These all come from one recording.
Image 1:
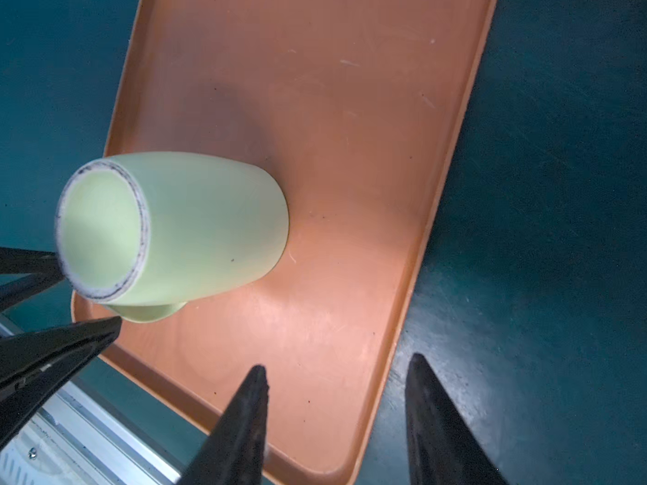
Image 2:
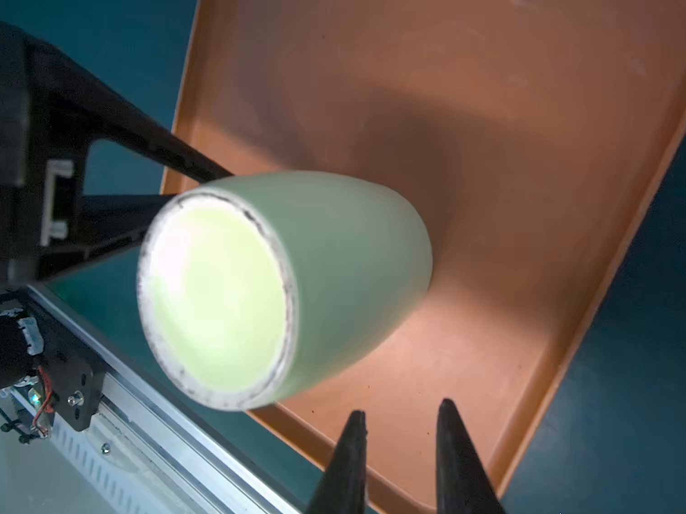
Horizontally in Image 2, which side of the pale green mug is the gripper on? right
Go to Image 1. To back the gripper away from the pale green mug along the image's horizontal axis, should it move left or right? right
